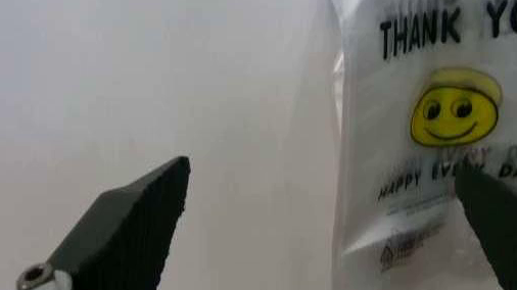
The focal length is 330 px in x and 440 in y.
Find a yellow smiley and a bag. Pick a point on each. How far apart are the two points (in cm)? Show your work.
Yellow smiley: at (457, 112), depth ≈ 41.6 cm
Bag: at (454, 17), depth ≈ 39.2 cm
Gap across the image ≈ 8.3 cm
Depth gap = 41.6 − 39.2 = 2.4 cm
Straight-line distance = √(gap across the image² + depth gap²) = √(8.3² + 2.4²) = 8.6 cm
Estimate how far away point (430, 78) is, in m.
0.412
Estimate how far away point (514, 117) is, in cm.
40.2
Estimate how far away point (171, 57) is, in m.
0.401
